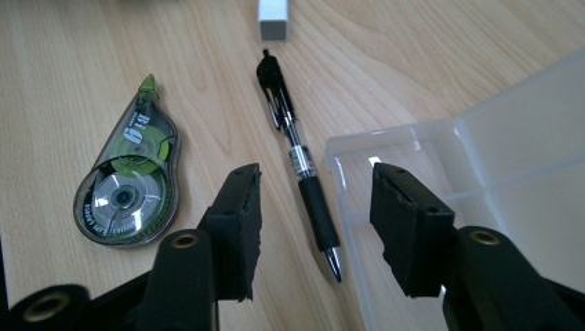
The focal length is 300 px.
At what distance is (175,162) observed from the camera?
166 mm

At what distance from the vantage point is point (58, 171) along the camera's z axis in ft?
0.55

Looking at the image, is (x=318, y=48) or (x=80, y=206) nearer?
(x=80, y=206)

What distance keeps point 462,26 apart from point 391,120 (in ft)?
0.33

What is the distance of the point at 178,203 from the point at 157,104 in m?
0.06

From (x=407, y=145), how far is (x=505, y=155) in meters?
0.06

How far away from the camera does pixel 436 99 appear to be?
0.630 feet

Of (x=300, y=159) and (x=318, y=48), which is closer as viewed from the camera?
(x=300, y=159)

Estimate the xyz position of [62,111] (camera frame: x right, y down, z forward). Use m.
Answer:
(-0.141, -0.034, 0.184)

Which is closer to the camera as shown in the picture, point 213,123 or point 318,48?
point 213,123

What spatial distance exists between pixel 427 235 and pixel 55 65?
241 mm

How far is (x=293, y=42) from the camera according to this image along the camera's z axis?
208mm

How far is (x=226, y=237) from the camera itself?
7.2 cm

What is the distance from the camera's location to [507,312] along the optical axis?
0.160 feet

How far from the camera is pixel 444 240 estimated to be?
0.232 feet

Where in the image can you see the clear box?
(484, 181)

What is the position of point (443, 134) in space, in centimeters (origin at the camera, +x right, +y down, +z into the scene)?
(9.3, -1.9, 18.3)

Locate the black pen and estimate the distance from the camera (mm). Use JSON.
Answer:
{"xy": [300, 162], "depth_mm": 164}

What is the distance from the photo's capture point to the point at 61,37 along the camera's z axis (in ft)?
0.68
